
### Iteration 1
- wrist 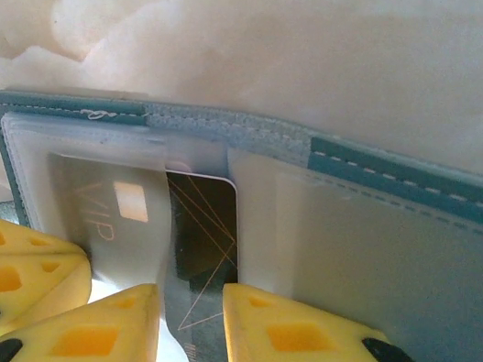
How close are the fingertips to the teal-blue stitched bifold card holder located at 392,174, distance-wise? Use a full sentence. The gap between the jaw tips and the teal-blue stitched bifold card holder located at 392,174 is about 5.7 centimeters.
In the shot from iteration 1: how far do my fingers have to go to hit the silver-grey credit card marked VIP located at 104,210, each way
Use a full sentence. I can touch the silver-grey credit card marked VIP located at 104,210 with my fingertips by moving 2.5 centimeters to the left, 1.7 centimeters up and 1.7 centimeters forward.

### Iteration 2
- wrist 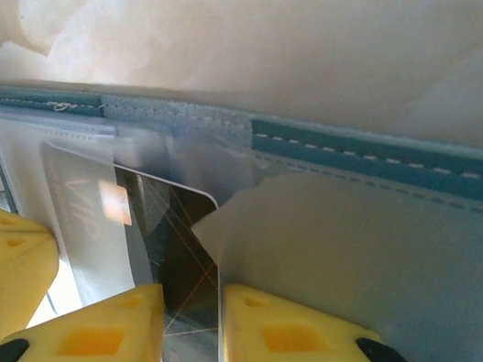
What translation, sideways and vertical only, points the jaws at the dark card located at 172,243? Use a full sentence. Getting the TCP in line with the dark card located at 172,243 takes 0.5 centimeters to the left and 1.5 centimeters up.

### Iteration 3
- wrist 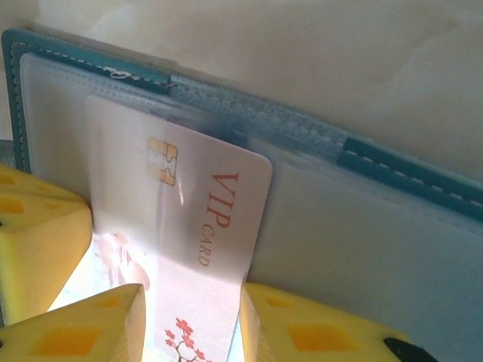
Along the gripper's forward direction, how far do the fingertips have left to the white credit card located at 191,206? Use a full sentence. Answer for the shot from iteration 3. The approach depth from the fingertips to the white credit card located at 191,206 is about 1.3 centimeters.

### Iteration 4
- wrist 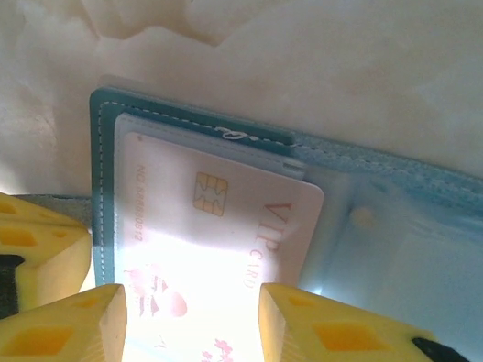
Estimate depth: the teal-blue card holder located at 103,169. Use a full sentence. As far as I can tell, the teal-blue card holder located at 103,169 is 11.3 centimeters from the camera.
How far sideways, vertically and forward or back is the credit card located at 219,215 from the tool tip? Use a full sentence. Reaching the credit card located at 219,215 means the fingers travel 0.7 centimeters to the right, 1.6 centimeters up and 1.5 centimeters forward.

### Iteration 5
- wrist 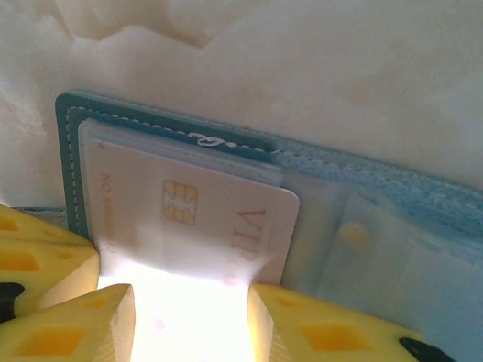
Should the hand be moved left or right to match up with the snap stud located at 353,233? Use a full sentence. The snap stud located at 353,233 lies to the gripper's right.
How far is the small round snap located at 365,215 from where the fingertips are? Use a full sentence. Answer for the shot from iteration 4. From the end effector fingertips to the small round snap located at 365,215 it is 4.8 centimeters.
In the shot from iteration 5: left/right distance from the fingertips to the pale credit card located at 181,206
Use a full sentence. For the fingers to line up with the pale credit card located at 181,206, the hand should shift 0.3 centimeters to the left.
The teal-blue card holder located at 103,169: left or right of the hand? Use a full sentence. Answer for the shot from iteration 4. Measured against the claw, the teal-blue card holder located at 103,169 lies left.
